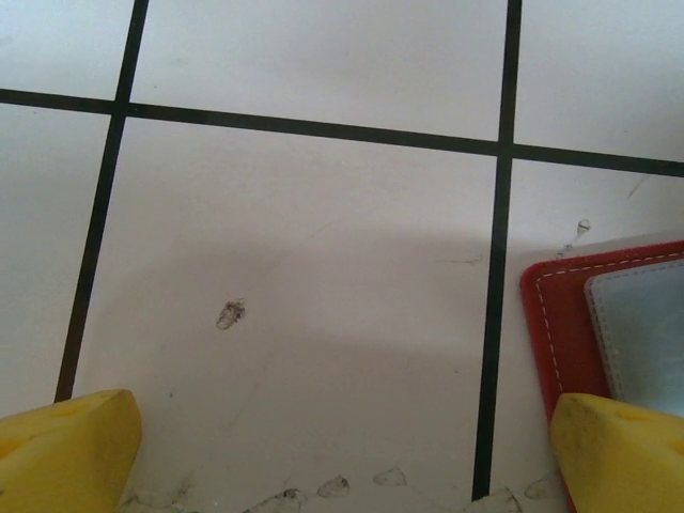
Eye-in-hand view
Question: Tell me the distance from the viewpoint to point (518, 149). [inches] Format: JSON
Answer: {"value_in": 4.2}

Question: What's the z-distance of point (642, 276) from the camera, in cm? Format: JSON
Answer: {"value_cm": 10.1}

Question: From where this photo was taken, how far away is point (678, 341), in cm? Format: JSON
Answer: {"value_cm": 9.9}

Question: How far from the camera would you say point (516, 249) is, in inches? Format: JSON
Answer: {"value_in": 4.1}

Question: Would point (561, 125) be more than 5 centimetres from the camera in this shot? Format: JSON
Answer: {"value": true}

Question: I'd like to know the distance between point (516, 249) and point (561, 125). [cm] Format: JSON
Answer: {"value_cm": 3.5}

